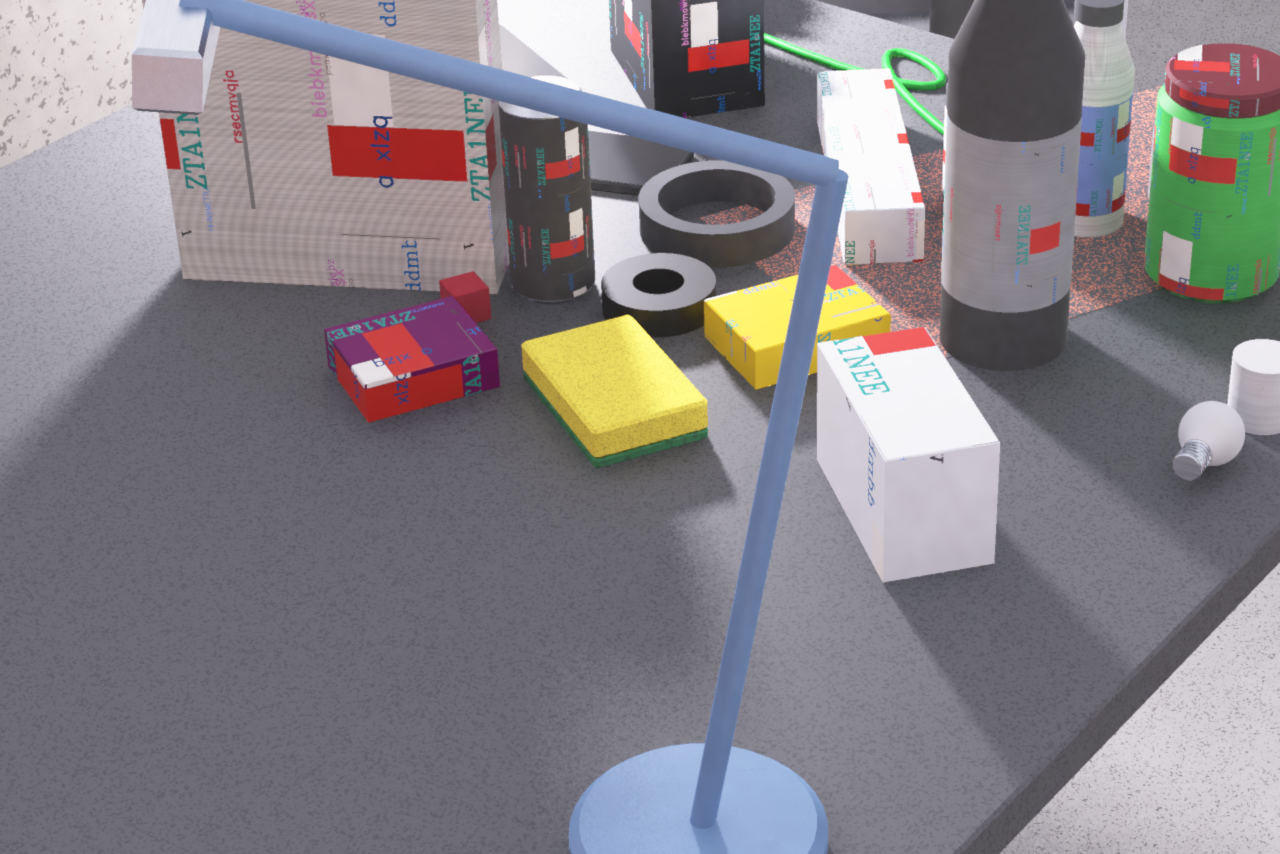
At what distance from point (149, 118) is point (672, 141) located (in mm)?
943

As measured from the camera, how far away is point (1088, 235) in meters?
1.671

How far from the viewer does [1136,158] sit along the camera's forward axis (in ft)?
5.773

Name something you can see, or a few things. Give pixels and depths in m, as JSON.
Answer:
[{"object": "can", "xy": [547, 202], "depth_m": 1.580}]

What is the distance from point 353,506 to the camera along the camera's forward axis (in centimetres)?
144.5

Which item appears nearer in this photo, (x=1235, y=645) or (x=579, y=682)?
(x=579, y=682)

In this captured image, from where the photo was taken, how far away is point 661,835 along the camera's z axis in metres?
1.185

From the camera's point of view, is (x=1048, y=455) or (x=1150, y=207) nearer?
(x=1048, y=455)

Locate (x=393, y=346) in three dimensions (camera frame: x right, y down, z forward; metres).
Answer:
(-0.144, -0.047, 1.534)

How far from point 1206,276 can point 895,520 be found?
343 mm

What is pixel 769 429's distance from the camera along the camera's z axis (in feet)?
3.532

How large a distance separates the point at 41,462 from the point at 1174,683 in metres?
1.595

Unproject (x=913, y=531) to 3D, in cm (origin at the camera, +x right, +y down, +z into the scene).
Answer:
(14.2, 5.4, 135.5)

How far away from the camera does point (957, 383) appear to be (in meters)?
1.386

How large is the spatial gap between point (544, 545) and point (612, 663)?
0.110m

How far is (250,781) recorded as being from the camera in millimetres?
1253

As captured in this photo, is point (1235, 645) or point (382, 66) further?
point (1235, 645)

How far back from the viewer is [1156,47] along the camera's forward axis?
161.33 inches
